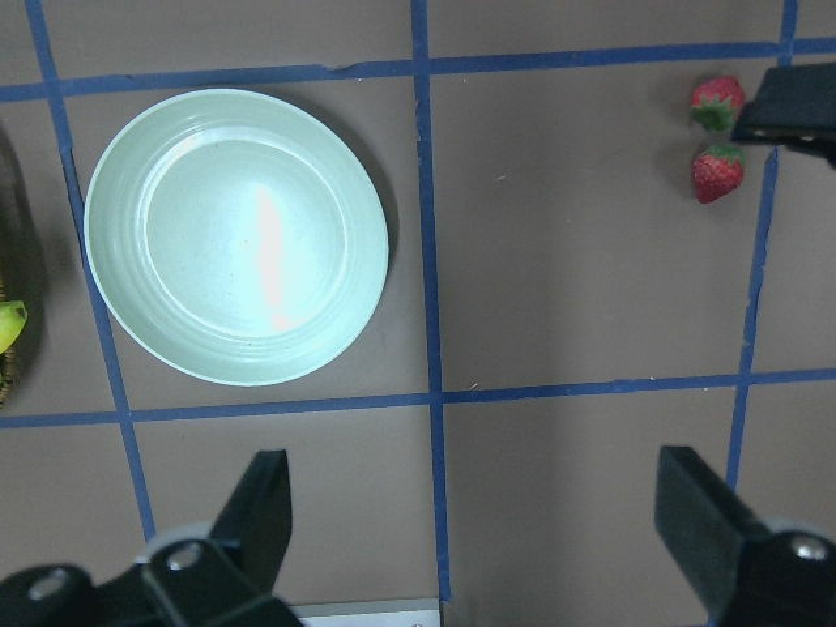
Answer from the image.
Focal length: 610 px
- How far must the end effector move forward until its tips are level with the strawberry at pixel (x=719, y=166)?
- ~260 millimetres
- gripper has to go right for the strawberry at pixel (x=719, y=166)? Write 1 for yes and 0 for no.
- 1
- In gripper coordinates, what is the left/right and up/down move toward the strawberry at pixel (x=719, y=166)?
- 170 millimetres right / 82 millimetres up
